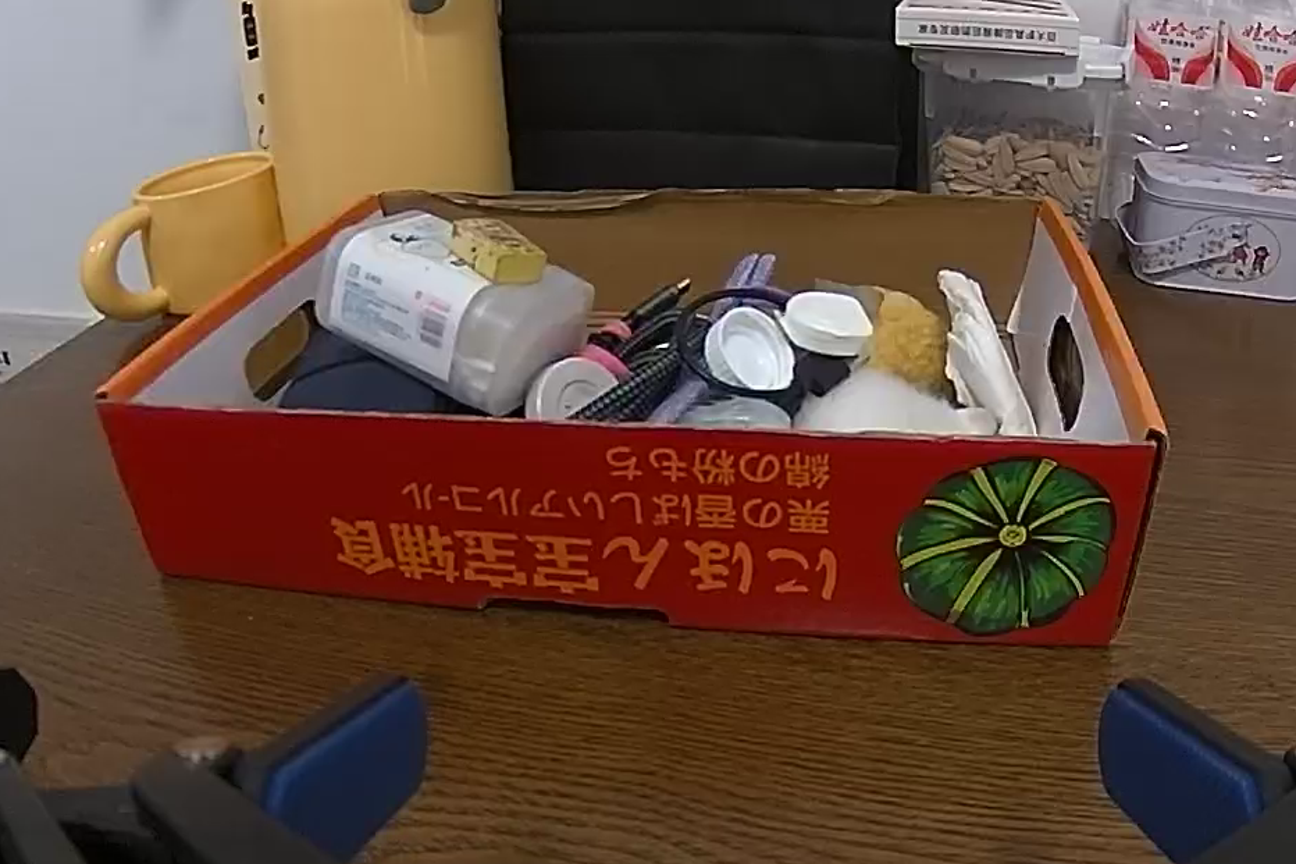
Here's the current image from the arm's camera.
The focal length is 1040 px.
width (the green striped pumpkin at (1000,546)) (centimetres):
6.0
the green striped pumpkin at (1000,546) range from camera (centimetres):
27.4
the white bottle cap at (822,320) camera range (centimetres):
33.1
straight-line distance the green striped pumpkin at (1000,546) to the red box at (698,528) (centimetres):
8.2
